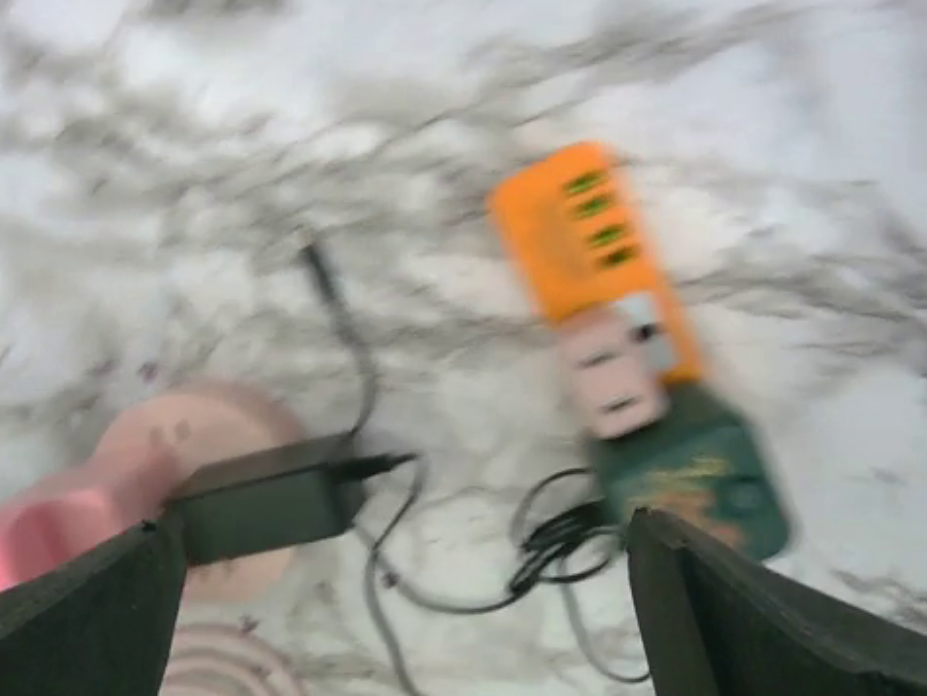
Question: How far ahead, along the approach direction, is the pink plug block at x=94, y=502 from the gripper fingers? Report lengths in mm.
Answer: 73 mm

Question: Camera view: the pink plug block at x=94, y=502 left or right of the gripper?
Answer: left

